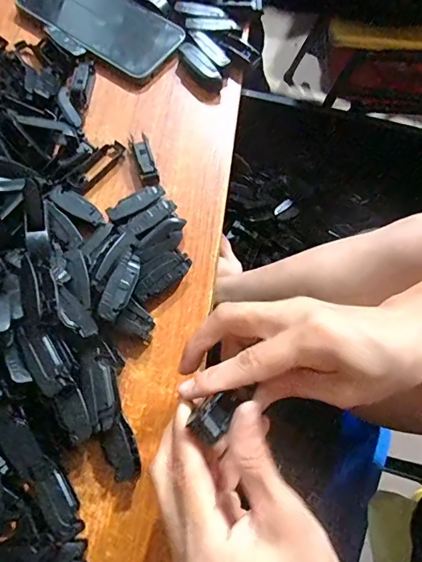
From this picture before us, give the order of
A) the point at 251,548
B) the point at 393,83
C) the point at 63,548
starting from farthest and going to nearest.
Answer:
the point at 393,83
the point at 63,548
the point at 251,548

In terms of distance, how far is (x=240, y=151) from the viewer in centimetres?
77.9

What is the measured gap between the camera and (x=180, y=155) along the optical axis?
1.177 feet

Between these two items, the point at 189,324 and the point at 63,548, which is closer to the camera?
the point at 63,548

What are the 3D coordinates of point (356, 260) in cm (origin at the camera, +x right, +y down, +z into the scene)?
(14.0, -2.0, 40.0)

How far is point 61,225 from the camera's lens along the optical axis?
310 mm

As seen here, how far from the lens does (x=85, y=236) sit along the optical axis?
30.9 centimetres

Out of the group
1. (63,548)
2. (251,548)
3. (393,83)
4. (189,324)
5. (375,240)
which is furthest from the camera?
(393,83)

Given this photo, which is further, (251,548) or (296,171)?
(296,171)

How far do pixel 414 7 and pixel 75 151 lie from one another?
615 mm

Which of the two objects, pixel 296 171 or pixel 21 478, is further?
pixel 296 171

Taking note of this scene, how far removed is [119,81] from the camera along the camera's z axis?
14.98 inches

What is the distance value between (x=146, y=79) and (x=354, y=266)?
0.265 metres

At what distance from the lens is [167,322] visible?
310 mm

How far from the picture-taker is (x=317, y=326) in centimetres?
21.8

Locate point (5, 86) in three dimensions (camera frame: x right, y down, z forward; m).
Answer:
(-0.172, -0.164, 0.338)

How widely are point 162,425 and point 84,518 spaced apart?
0.229 ft

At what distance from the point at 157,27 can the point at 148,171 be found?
16.9 centimetres

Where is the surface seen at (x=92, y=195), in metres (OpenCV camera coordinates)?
(-0.099, -0.072, 0.344)

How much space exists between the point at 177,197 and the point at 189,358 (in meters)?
0.154

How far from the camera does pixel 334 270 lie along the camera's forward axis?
0.416 metres

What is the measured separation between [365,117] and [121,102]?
1.791 ft

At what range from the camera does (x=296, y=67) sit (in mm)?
1095
